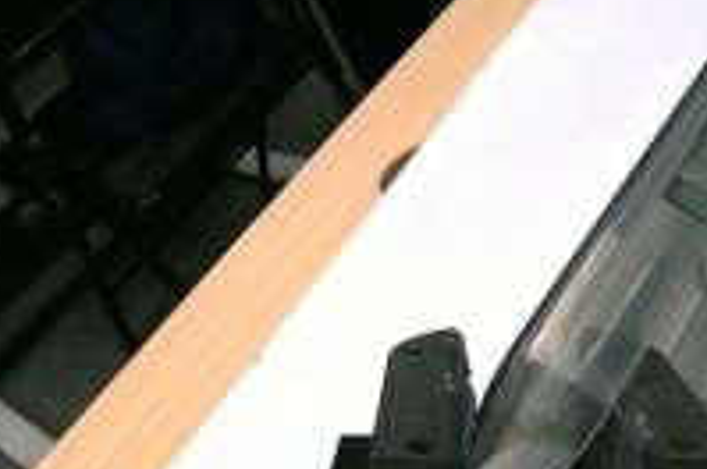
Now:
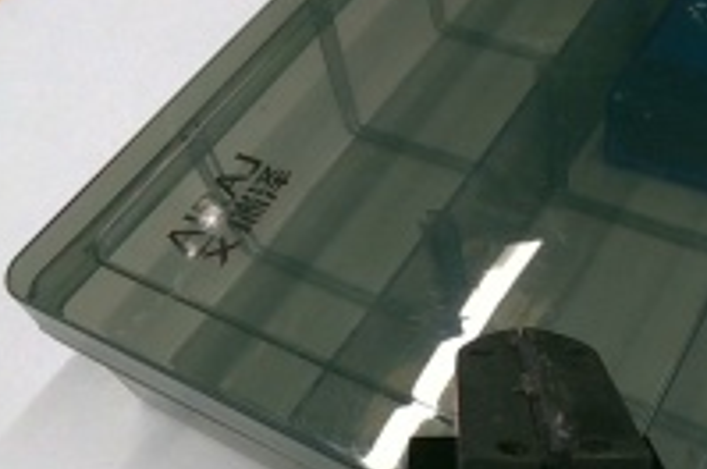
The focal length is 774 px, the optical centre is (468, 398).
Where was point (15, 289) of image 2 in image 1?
out of view
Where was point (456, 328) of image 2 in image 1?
out of view
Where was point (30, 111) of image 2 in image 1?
[363, 382]
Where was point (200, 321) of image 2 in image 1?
out of view
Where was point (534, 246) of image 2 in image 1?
out of view
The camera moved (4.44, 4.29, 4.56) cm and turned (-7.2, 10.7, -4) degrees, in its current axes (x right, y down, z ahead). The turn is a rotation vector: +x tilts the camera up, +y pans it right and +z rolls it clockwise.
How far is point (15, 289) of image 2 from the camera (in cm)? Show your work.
Match in image 1: out of view, so can't triangulate
Depth ~ 14.6 cm
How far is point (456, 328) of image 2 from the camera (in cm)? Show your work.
Match in image 1: out of view, so can't triangulate
Depth ~ 18.0 cm
